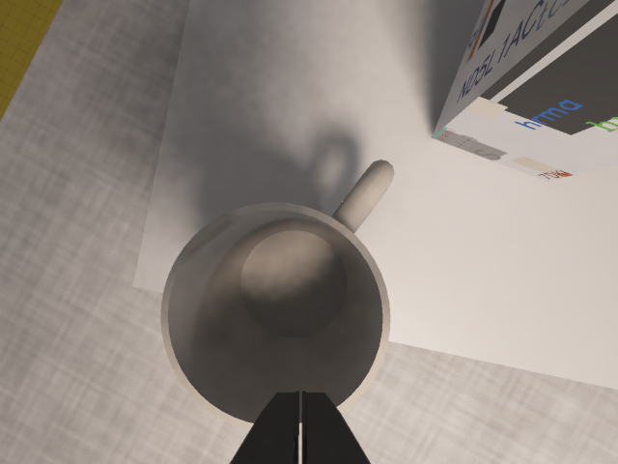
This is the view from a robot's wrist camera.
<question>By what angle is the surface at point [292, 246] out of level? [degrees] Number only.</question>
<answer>0</answer>
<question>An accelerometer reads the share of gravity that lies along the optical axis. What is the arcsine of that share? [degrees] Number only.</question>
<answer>88</answer>
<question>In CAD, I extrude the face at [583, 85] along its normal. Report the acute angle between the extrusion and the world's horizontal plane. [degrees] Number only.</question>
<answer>0</answer>
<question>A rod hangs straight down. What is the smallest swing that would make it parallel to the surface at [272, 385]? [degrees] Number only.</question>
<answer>2</answer>
